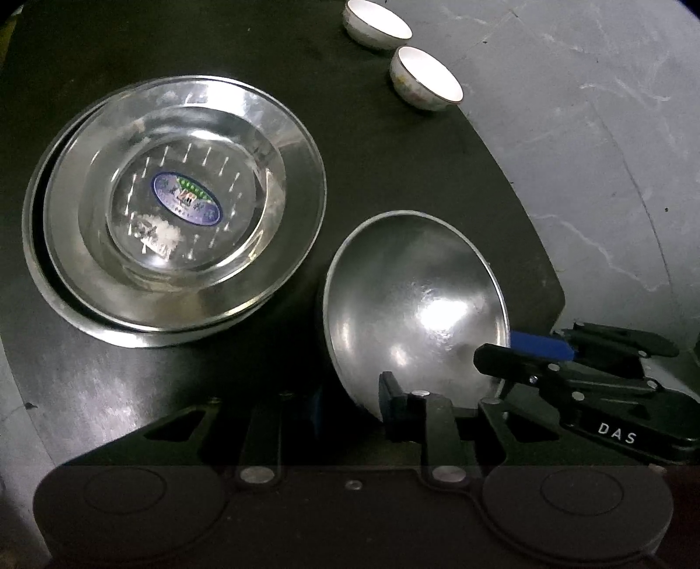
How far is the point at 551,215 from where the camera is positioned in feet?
1.106

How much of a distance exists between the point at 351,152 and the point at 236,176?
0.329 feet

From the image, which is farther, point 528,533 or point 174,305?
point 174,305

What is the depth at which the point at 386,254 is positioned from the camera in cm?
18.3

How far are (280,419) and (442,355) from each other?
136mm

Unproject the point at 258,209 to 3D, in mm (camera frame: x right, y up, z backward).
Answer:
(-56, 50, -176)

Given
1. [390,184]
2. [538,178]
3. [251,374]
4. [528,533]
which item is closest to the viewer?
[528,533]

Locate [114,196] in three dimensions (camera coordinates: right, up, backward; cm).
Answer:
(-13.3, 5.6, -13.7)

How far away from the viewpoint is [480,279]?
20.2 cm

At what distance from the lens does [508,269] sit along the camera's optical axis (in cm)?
29.6

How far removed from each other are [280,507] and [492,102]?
1.395 ft

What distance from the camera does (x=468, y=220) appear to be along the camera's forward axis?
0.285m

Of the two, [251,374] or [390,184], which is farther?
[390,184]

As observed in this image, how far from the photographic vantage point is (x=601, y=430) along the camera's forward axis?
0.104 metres

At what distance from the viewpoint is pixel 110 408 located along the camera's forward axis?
122 mm

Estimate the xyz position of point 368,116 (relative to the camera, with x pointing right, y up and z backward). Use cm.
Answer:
(1.1, 16.2, -26.0)

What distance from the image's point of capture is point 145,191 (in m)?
0.148

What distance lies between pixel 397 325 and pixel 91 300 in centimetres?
16.4

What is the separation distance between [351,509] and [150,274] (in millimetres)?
148

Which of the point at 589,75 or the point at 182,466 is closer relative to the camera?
the point at 182,466

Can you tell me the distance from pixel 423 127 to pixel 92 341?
32.8 cm

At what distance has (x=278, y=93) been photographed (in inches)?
8.63

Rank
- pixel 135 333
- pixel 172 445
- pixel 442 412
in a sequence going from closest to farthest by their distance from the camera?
1. pixel 172 445
2. pixel 442 412
3. pixel 135 333
